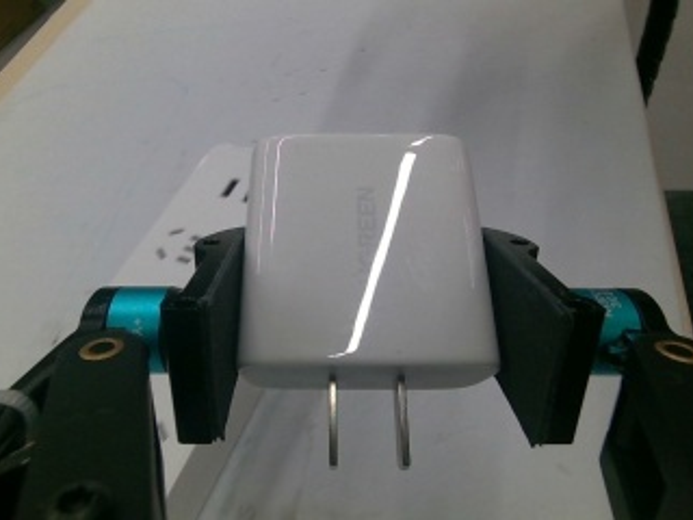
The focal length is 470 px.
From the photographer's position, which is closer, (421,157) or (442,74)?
(421,157)

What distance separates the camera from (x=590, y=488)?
0.557 ft

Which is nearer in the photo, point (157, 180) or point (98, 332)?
point (98, 332)

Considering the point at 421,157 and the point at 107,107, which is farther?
the point at 107,107

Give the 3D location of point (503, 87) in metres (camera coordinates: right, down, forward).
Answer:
(0.096, -0.106, 0.295)

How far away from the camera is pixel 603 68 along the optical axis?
289 mm

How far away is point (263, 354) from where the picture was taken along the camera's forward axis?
8.8 cm

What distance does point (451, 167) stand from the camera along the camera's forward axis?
0.107 m

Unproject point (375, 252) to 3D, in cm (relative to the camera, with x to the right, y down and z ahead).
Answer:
(0.6, -0.2, 9.6)

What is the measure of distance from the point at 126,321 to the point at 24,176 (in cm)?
33.6

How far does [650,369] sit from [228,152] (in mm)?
234

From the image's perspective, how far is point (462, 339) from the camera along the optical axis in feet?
0.293

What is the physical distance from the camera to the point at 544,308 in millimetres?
77

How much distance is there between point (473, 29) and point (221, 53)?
0.197 metres

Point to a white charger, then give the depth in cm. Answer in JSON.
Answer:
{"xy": [364, 278], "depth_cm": 9.4}

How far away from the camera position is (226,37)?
0.393 metres

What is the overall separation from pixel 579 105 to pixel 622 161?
4.7cm

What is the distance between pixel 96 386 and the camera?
0.060 metres
